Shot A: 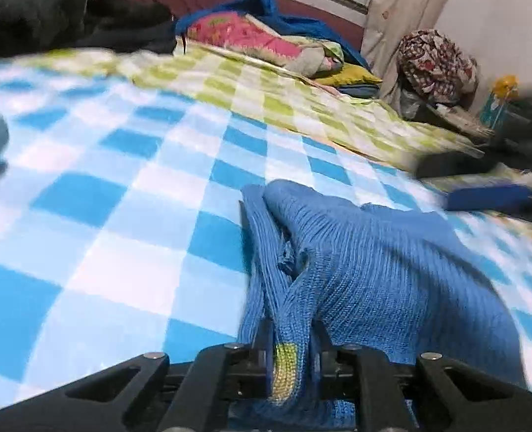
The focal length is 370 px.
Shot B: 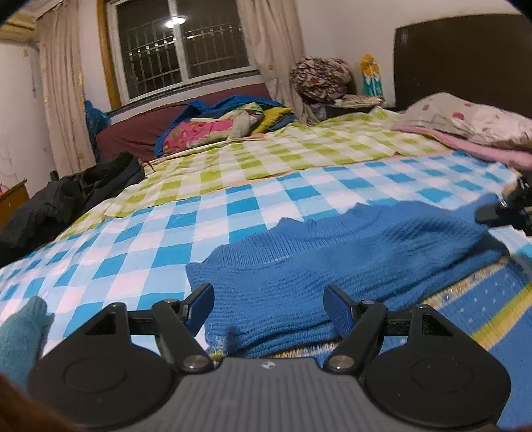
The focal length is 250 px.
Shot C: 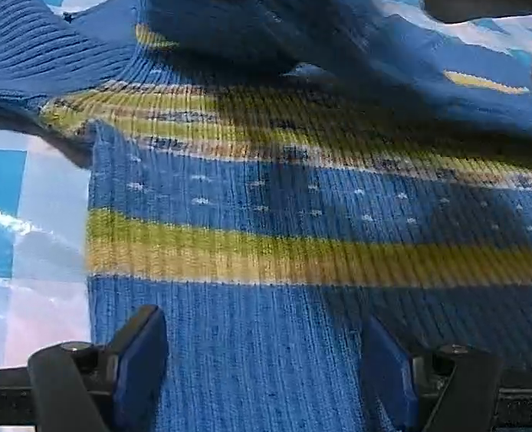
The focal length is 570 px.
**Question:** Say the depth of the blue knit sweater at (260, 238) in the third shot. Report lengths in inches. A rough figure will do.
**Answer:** 8

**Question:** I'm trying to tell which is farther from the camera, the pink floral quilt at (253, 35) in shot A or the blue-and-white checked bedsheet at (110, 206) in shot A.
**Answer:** pink floral quilt

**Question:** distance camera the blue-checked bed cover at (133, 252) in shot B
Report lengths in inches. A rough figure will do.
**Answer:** 14

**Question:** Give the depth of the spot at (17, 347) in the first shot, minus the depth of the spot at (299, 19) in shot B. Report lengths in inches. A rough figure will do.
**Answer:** -62

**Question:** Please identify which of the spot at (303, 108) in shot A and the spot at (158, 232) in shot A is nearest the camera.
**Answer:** spot at (158, 232) in shot A

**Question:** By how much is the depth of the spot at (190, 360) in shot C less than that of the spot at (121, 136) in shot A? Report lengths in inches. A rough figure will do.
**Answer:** 7

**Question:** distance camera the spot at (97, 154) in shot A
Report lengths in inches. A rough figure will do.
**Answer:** 11

